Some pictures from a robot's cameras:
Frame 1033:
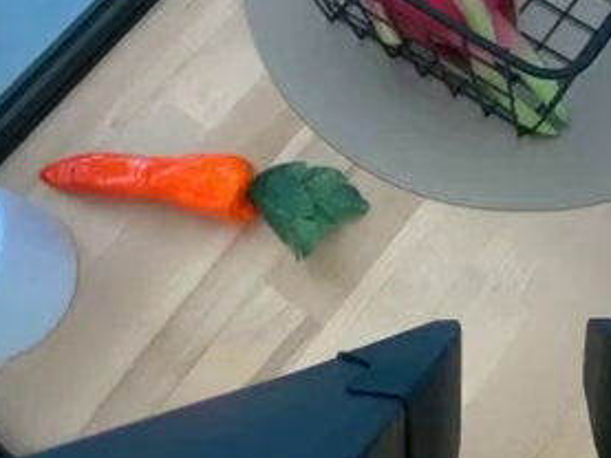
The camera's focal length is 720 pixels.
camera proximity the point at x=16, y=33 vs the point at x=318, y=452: point at x=318, y=452
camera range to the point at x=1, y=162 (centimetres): 50.8
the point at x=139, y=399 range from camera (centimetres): 43.8
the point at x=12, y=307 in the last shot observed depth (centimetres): 42.6
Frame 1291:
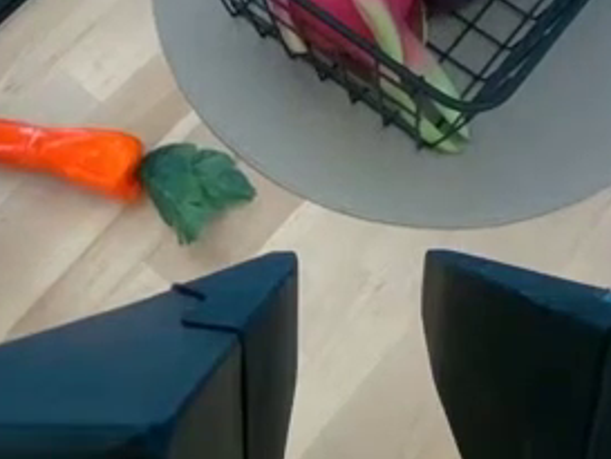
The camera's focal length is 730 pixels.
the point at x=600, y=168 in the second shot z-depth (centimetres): 43.6
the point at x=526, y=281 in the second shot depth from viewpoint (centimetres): 9.1
